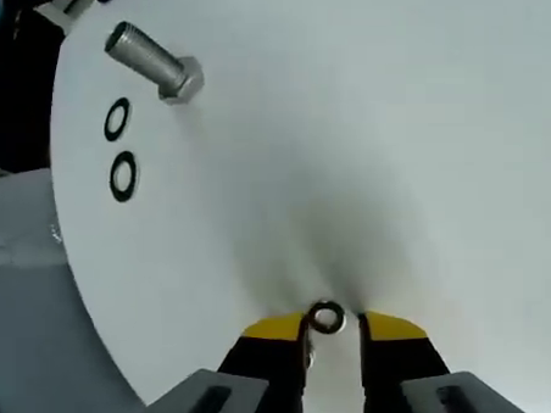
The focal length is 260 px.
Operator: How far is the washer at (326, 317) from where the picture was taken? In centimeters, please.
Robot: 12.2 centimeters
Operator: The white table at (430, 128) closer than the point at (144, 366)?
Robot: yep
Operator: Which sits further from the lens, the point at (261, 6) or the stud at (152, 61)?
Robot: the point at (261, 6)
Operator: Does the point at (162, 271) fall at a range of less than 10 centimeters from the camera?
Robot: nope
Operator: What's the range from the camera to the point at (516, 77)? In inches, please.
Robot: 3.4 inches
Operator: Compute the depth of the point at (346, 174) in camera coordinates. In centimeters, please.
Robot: 11.9 centimeters
